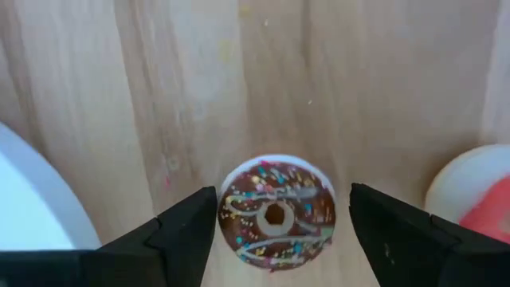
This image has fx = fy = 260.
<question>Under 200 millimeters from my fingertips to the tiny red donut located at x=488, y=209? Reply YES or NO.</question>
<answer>YES</answer>
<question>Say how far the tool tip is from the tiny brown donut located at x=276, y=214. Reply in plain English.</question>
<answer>The gap between the jaw tips and the tiny brown donut located at x=276, y=214 is about 1.4 centimeters.</answer>
